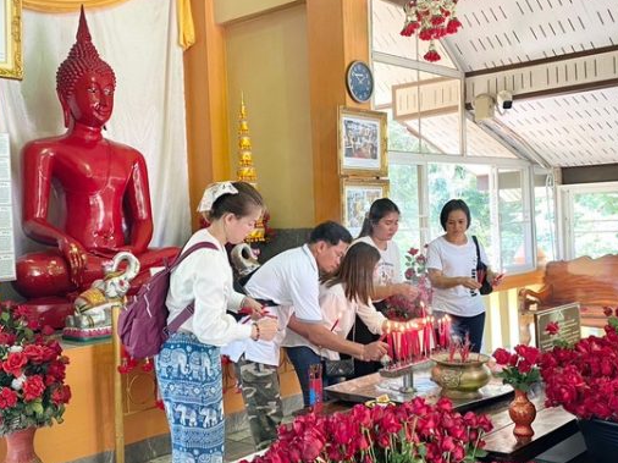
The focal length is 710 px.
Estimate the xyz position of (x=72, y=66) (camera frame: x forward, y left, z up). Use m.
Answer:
(4.11, 1.37, 0.95)

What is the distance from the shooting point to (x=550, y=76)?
5.50 m

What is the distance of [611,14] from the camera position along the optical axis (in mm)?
4946

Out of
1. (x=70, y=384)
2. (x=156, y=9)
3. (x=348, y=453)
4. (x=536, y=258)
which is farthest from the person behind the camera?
(x=536, y=258)

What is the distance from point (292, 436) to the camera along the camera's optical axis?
1.09 metres

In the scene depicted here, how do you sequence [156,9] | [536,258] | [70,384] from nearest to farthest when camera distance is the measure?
[70,384] < [156,9] < [536,258]

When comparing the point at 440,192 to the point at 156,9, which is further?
the point at 440,192

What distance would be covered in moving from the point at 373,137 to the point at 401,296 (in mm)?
1250

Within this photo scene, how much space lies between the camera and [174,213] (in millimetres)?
4936

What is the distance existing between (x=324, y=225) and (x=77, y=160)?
6.41 feet

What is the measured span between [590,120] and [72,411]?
468cm

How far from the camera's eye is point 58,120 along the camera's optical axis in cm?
438

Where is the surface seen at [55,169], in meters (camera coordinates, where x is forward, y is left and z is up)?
(4.08, 1.46, 0.36)

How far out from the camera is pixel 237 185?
235 cm

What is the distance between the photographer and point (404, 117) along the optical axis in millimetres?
5342

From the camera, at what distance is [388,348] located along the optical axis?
8.63ft

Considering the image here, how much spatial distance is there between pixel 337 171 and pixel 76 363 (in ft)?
5.88

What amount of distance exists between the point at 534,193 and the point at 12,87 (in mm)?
4842

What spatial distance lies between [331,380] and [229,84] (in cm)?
272

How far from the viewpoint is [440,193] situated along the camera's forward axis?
5.76 meters

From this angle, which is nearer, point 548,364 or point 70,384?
point 548,364

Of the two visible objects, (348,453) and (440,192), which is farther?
(440,192)

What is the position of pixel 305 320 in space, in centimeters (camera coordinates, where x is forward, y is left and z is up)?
(271, 1, -34)
